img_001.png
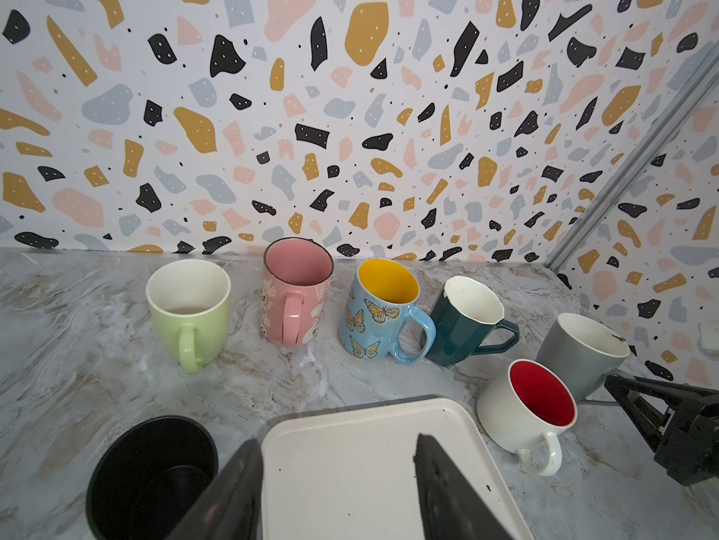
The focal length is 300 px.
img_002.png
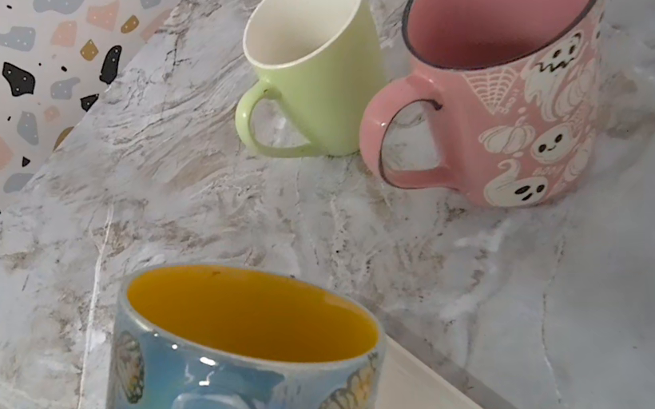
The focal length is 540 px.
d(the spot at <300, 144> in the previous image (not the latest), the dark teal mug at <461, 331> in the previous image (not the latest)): 13.6 inches.
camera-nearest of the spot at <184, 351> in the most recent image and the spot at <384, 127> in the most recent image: The spot at <184, 351> in the most recent image.
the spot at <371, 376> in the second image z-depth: 5.9 inches.
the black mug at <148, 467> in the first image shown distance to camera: 9.6 inches.
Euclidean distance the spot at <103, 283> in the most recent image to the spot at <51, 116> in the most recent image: 11.7 inches.
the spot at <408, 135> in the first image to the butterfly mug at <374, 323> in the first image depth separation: 5.2 inches.
